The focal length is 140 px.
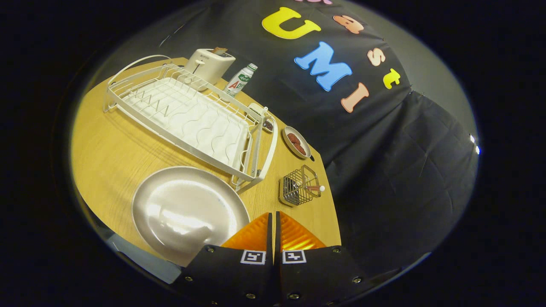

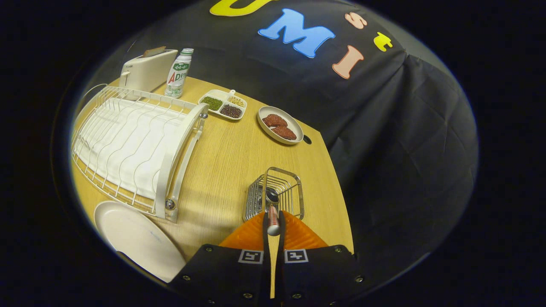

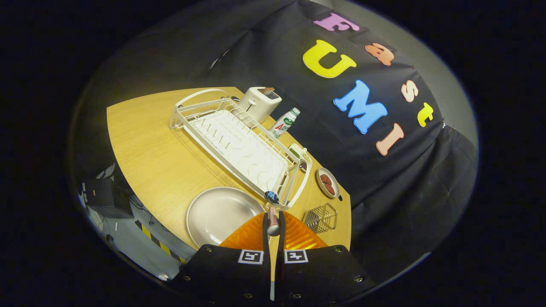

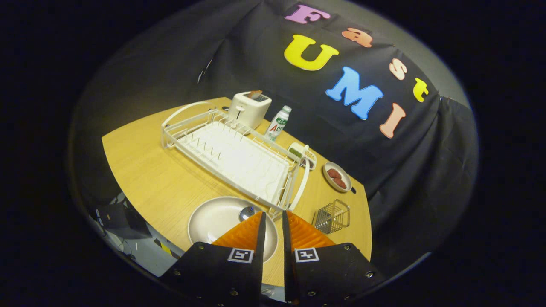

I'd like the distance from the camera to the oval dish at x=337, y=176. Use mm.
637
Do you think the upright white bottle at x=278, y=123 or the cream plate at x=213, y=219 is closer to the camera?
cream plate
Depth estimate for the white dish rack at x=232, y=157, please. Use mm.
404
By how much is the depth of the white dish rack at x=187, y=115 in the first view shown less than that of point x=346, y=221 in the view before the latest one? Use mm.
324
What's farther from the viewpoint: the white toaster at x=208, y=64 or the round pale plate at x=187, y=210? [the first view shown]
white toaster
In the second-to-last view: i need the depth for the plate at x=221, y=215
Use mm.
254
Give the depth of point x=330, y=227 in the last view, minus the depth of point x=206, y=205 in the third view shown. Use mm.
98
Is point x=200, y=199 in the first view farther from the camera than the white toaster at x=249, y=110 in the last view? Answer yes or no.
no
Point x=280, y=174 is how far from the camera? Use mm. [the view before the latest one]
463
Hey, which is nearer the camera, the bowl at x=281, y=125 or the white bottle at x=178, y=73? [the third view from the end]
white bottle
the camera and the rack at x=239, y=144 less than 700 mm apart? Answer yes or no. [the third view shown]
yes
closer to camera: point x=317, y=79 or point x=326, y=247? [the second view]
point x=326, y=247
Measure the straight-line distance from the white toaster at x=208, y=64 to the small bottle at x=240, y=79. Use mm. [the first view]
133
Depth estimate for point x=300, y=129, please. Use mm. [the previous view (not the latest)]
929
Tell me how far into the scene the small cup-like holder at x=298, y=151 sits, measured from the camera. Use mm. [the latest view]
635
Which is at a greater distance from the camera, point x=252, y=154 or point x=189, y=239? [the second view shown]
point x=252, y=154
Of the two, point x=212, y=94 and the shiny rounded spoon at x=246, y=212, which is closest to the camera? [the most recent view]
shiny rounded spoon at x=246, y=212
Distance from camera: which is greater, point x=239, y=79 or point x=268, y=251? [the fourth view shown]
point x=239, y=79
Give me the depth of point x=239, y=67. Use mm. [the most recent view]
728
